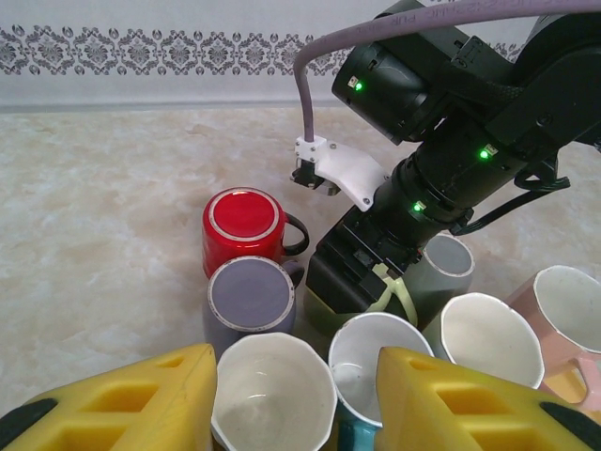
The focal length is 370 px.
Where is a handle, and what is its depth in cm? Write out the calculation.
Pixel: (295, 270)
Edge pixels: (288, 260), (301, 280)
Apparent span = √((301 - 288)² + (280 - 260)²) = 24 px
True span ≈ 2.3 cm
Distance from the camera = focal length × true span / apparent span = 370 × 2.3 / 24 = 35.5 cm
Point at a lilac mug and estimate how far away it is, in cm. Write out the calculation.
Pixel: (251, 301)
Edge pixels: (204, 303), (295, 313)
Apparent span = √((295 - 204)² + (313 - 303)²) = 92 px
True span ≈ 7.5 cm
Distance from the camera = focal length × true span / apparent span = 370 × 7.5 / 92 = 30.2 cm
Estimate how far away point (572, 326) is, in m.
0.35
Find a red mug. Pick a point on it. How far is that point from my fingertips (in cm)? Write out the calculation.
Where the fingertips would meet: pixel (297, 363), depth ≈ 9.4 cm
Red mug: pixel (245, 221), depth ≈ 36.3 cm
Forward = object depth - fingertip depth = 36.3 - 9.4 = 26.9 cm
Right of the fingertips ≈ -4.8 cm
Down from the fingertips ≈ -4.1 cm
Total distance = √(forward² + right² + down²) = √(26.9² + (-4.8)² + (-4.1)²) = 27.6 cm
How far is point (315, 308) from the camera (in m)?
0.34
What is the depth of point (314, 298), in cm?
33.2
